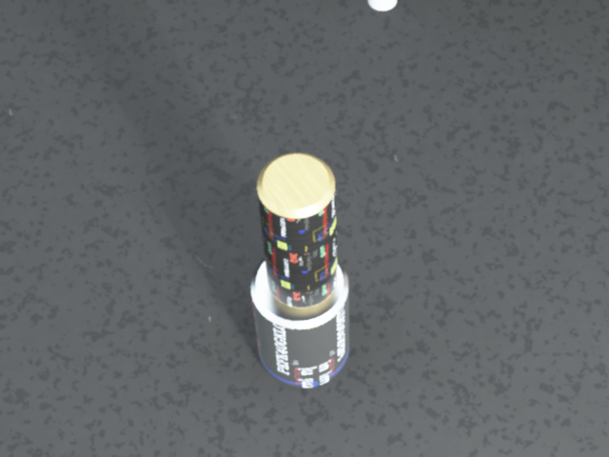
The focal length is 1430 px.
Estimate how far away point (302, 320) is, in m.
1.06
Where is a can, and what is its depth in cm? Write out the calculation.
Position in the image: (299, 228)
Edge pixels: (262, 233), (335, 228)
Size in the image = √((335 - 262)² + (233 - 228)²) = 73 px
Actual size ≈ 5.1 cm
Depth = focal length · actual size / size in the image = 1430 · 5.1 / 73 = 99.9 cm
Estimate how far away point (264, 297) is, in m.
1.07
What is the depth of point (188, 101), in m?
1.31
